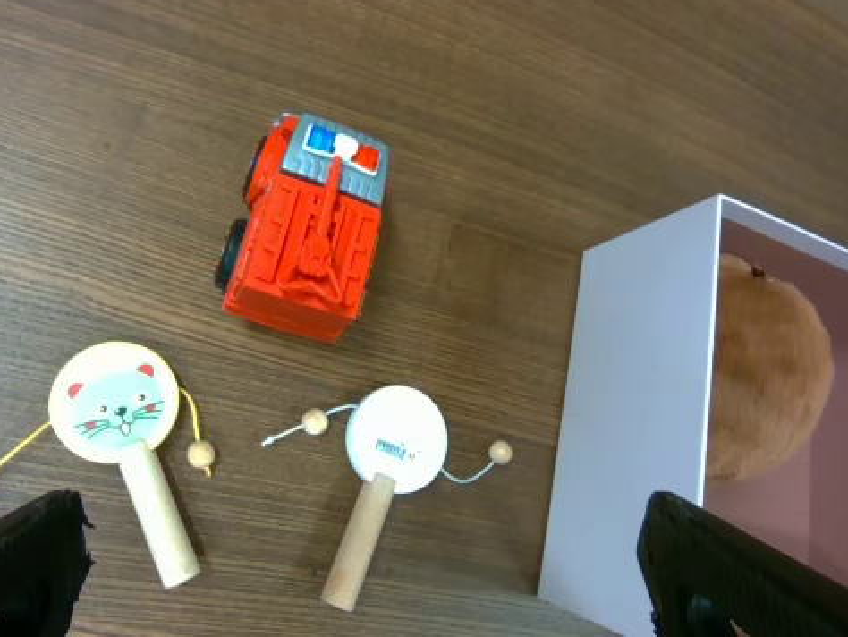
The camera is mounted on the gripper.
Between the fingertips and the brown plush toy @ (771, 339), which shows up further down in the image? the fingertips
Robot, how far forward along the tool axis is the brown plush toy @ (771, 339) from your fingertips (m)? 0.150 m
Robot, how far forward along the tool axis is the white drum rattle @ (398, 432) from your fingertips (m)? 0.150 m
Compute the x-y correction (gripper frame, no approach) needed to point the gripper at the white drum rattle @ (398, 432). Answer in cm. 1.5 cm right, 9.7 cm down
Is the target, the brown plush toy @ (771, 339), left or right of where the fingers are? right
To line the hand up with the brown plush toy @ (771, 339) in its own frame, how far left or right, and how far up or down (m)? 0.177 m right, 0.047 m down
